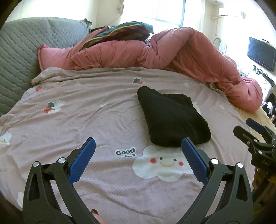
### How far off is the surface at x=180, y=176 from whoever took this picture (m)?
approximately 0.183 meters

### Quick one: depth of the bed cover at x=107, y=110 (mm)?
approximately 352 millimeters

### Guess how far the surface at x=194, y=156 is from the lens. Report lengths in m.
approximately 0.077 meters

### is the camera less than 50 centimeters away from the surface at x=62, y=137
yes

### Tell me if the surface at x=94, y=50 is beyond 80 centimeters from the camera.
no

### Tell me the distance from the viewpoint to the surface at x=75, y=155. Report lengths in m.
approximately 0.073 meters

